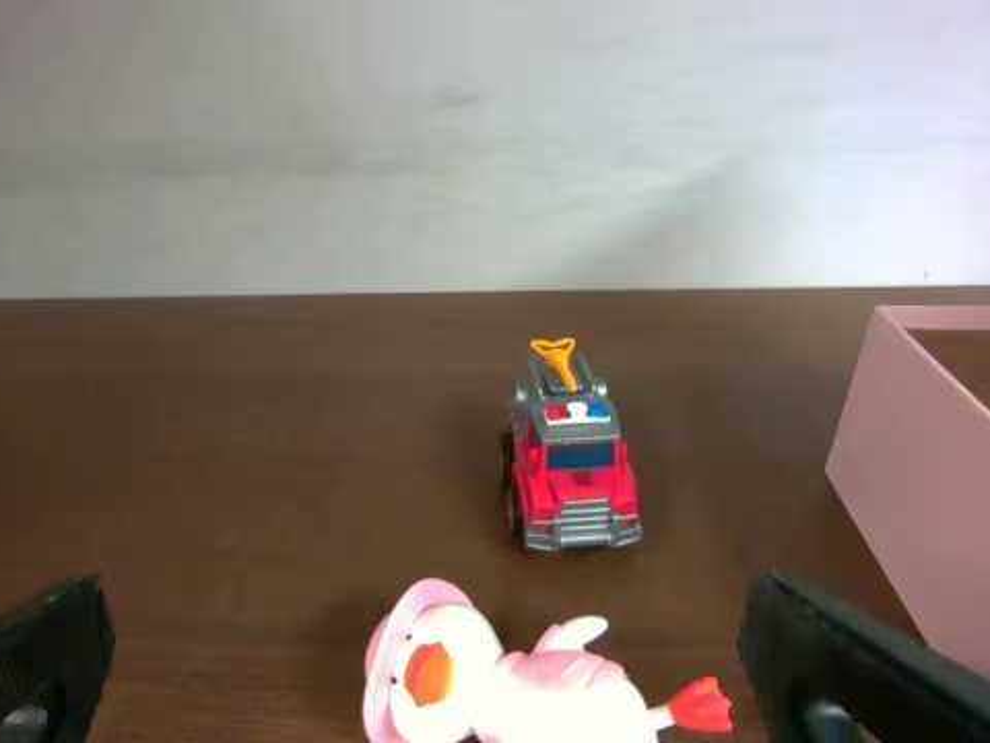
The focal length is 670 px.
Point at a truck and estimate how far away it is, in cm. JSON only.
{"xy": [568, 477], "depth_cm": 32.6}
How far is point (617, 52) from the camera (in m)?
0.521
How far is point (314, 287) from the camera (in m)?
0.646
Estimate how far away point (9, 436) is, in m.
0.461
